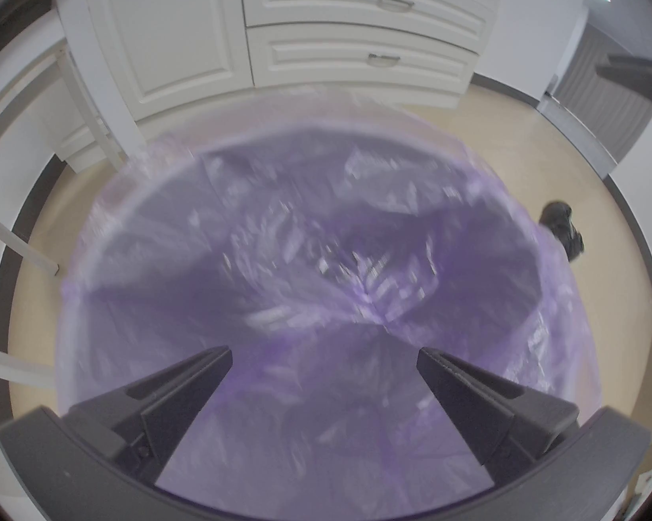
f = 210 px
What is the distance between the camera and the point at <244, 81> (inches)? 17.4 inches.
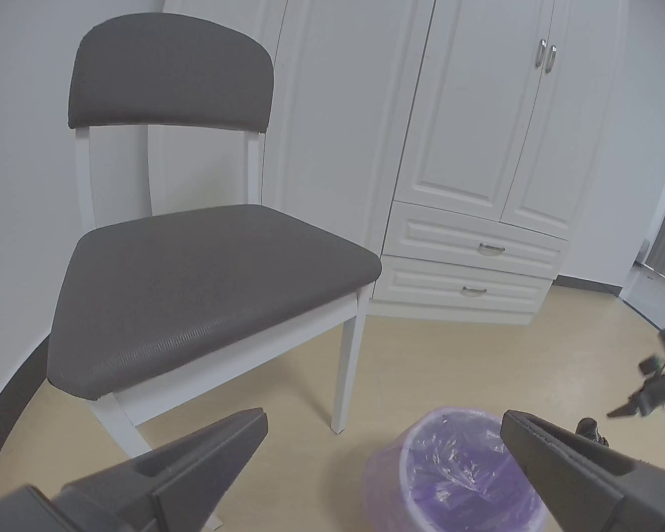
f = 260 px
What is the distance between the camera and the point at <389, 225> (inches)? 32.3 inches.
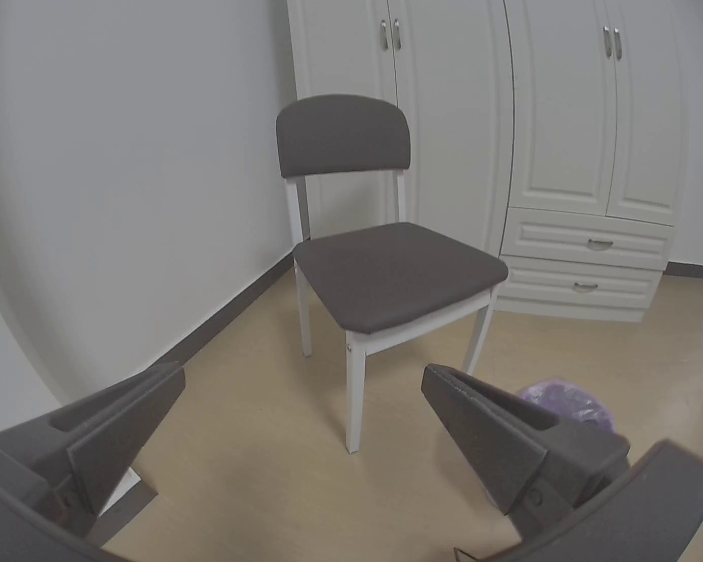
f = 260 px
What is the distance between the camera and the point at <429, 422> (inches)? 27.3 inches.
